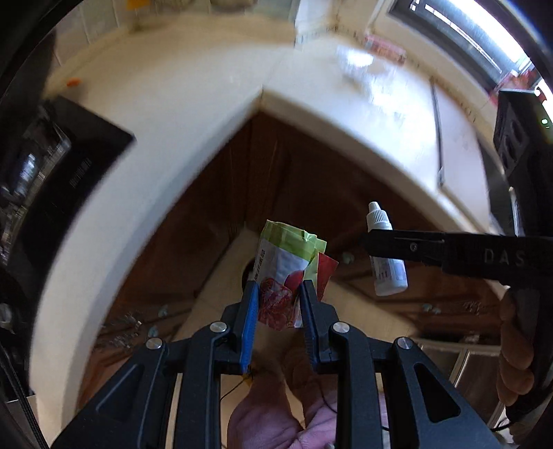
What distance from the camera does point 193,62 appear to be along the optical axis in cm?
23.5

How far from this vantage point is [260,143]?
1.165 feet

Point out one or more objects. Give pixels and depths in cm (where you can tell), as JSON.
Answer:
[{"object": "cardboard sheet", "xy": [457, 137]}, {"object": "bottle", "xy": [386, 261], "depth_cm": 13.9}, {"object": "cream L-shaped counter", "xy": [194, 103], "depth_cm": 20.9}, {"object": "clear plastic container", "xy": [360, 65]}, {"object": "black stove", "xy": [62, 162]}]

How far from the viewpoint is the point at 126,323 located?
260 mm

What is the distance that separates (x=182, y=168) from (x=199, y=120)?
0.065m

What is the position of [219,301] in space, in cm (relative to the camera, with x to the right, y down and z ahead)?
(-23.6, 28.6, 85.5)

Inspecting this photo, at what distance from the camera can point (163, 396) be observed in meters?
0.049

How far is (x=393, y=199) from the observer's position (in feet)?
0.947

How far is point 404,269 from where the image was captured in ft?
0.458

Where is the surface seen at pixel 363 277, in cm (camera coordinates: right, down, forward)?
(31.0, 15.3, 69.6)

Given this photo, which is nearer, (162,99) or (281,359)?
(162,99)

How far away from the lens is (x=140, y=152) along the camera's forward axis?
182mm

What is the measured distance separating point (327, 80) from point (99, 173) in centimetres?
33.2

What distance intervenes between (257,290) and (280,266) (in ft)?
0.066

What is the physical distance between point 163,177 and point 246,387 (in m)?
0.939

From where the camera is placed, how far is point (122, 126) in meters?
0.187

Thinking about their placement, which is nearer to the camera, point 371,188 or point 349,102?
point 349,102
